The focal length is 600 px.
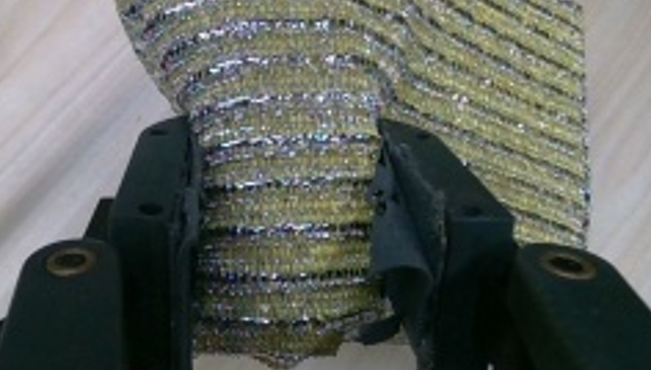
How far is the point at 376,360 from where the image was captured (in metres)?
0.183

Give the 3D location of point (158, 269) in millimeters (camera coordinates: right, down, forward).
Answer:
(-21, 10, 72)

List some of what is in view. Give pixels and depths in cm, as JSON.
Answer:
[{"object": "scouring cloth", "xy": [340, 56], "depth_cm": 10.1}]

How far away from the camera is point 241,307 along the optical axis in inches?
3.51

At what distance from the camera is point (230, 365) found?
0.176m

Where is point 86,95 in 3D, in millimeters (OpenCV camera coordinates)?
(-82, -31, 194)

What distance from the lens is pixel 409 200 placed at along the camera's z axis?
3.54 inches

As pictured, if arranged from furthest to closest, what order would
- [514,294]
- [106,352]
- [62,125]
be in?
[62,125]
[514,294]
[106,352]

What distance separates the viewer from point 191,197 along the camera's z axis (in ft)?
0.279

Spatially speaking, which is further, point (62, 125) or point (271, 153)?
point (62, 125)

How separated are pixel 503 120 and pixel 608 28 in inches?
5.25

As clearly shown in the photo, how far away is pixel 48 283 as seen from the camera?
2.46 inches

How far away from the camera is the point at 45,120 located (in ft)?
0.619

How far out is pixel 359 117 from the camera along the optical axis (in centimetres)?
9.9

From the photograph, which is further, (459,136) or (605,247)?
(605,247)

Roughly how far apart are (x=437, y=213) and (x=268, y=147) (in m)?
0.028

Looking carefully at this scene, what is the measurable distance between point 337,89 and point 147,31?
33 millimetres

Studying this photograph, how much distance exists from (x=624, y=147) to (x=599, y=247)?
0.038m
